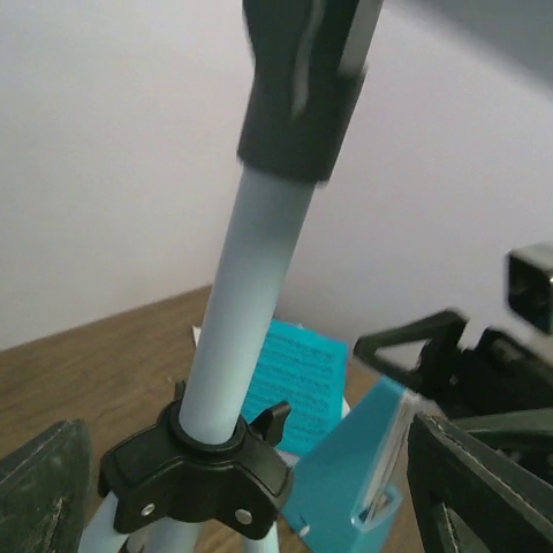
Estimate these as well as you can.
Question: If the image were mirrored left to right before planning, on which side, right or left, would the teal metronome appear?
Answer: left

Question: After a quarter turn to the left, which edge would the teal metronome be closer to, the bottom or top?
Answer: top

